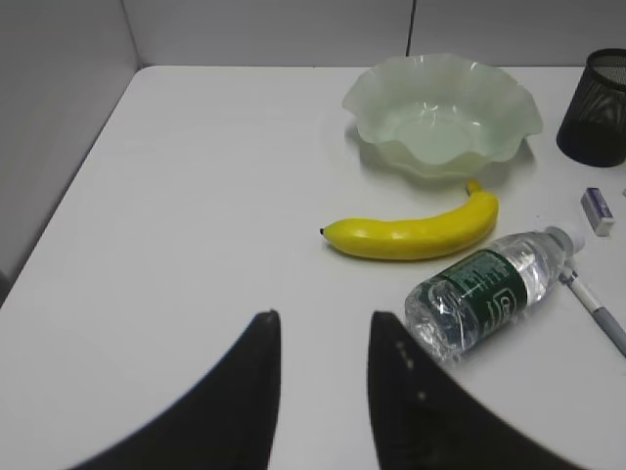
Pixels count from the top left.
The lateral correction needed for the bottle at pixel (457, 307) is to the right.
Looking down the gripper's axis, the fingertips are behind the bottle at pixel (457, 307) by 8.4 inches.
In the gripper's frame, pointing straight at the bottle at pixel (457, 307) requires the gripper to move down.
